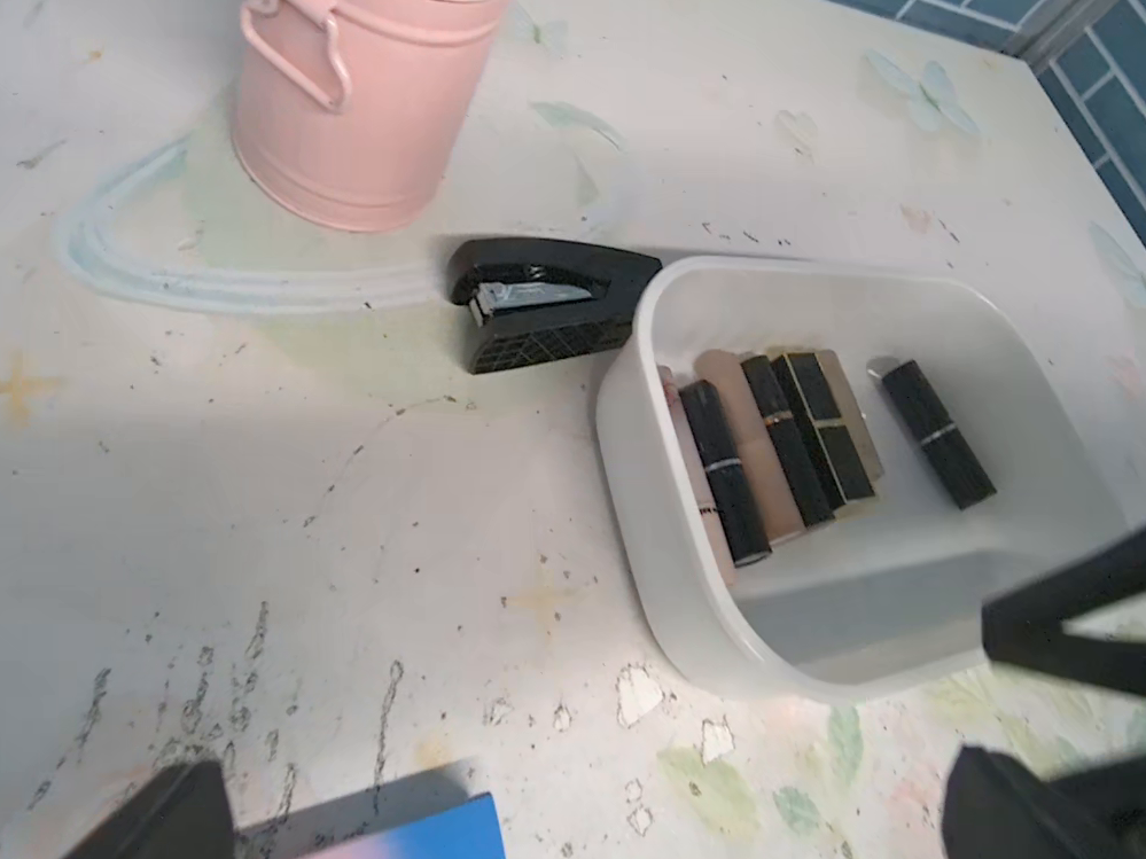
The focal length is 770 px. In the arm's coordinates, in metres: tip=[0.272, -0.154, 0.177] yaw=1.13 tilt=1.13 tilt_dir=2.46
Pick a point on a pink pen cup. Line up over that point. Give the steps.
Pink pen cup: pixel (368, 52)
Where the gripper would land: (330, 845)
Gap right in the picture ≈ -0.039 m, ignoring height (the point only appears right of the landing spot because of the viewpoint)
Gap up in the picture ≈ 0.204 m
Picture right, in the arm's axes = (cos(yaw), sin(yaw)) = (cos(1.13), sin(1.13)) = (0.427, 0.904)
Picture up, in the arm's axes = (-sin(yaw), cos(yaw)) = (-0.904, 0.427)
Move = gap right × picture right + gap up × picture up = -0.039 × (0.427, 0.904) + 0.204 × (-0.904, 0.427) = (-0.201, 0.052) m
Goal = tip + move = (0.272, -0.154) + (-0.201, 0.052) = (0.071, -0.102) m
Length of the move = √((-0.201)² + 0.052²) = 0.208 m
Lined up before moving (within 0.02 m)? 0.208 ≥ 0.02, so no
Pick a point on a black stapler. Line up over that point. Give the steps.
Black stapler: pixel (552, 296)
Where the gripper would land: (330, 845)
Gap right in the picture ≈ 0.057 m
Gap up in the picture ≈ 0.186 m
Picture right, in the arm's axes = (cos(yaw), sin(yaw)) = (cos(1.13), sin(1.13)) = (0.427, 0.904)
Picture up, in the arm's axes = (-sin(yaw), cos(yaw)) = (-0.904, 0.427)
Move = gap right × picture right + gap up × picture up = 0.057 × (0.427, 0.904) + 0.186 × (-0.904, 0.427) = (-0.144, 0.131) m
Goal = tip + move = (0.272, -0.154) + (-0.144, 0.131) = (0.128, -0.023) m
Length of the move = √((-0.144)² + 0.131²) = 0.195 m
Lined up before moving (within 0.02 m)? 0.195 ≥ 0.02, so no
